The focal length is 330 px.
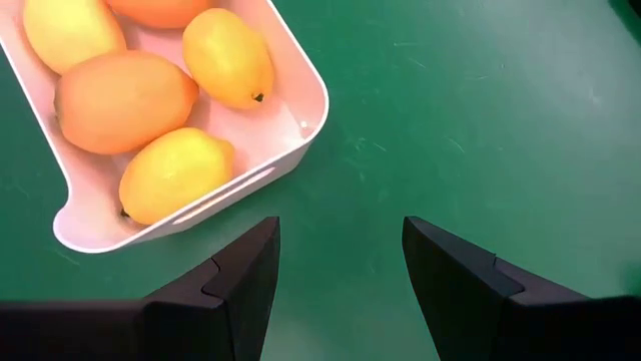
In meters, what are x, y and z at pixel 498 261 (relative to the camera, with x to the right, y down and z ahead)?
(0.041, 0.019, 0.075)

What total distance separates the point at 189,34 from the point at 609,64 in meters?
0.324

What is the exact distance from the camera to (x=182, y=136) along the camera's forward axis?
0.606 feet

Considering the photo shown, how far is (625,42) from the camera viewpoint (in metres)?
0.269

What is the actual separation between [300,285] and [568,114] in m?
0.245

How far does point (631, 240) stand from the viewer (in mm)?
241

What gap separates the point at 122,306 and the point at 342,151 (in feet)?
0.682

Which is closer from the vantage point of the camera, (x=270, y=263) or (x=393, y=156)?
(x=270, y=263)

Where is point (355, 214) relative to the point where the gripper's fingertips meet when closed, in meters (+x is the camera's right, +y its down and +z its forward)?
(0.014, 0.004, 0.120)

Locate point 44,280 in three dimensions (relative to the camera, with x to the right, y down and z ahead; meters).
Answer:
(-0.179, 0.064, 0.209)

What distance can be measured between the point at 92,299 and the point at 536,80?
36.0cm

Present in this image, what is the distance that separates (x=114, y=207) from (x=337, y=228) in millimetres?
141

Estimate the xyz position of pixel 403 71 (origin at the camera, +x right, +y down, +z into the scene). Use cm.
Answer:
(6.4, -8.5, 25.1)

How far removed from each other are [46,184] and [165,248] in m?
0.094

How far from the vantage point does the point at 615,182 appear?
9.75 inches

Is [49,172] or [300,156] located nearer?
[300,156]

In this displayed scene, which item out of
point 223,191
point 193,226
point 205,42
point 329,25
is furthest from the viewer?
point 329,25

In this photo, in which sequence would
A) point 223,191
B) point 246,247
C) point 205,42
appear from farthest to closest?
point 205,42 > point 223,191 > point 246,247

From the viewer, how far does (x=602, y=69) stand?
26.3 centimetres

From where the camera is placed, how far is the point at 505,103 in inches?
9.91

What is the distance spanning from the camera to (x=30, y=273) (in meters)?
0.210

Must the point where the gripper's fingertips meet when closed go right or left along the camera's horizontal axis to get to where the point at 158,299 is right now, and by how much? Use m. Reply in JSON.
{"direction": "left", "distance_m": 0.039}

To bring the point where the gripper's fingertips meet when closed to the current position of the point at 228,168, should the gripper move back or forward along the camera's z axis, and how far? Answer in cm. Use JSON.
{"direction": "forward", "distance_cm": 8.4}

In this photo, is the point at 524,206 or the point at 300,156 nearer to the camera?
the point at 300,156

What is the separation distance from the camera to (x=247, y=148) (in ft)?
0.750

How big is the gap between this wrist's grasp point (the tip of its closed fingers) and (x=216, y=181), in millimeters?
105

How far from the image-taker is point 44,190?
219mm
